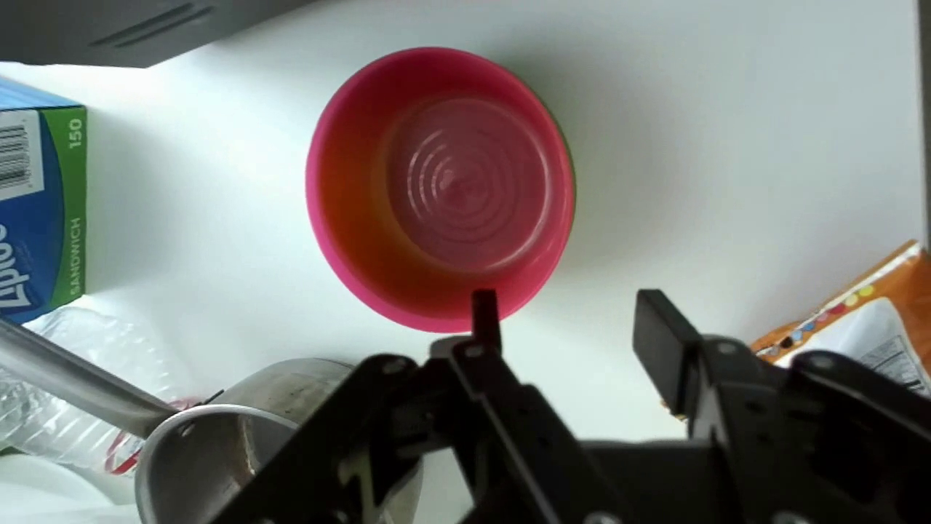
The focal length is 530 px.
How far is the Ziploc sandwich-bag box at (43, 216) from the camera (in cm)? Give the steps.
Real size ≈ 13.2 cm
Endpoints: (43, 92), (43, 314)
Apparent size = 314 - 92 = 222 px
Depth = focal length * real size / apparent size = 530 * 13.2 / 222 = 31.5 cm
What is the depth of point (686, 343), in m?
0.133
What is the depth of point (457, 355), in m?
0.124
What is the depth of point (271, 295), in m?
0.327
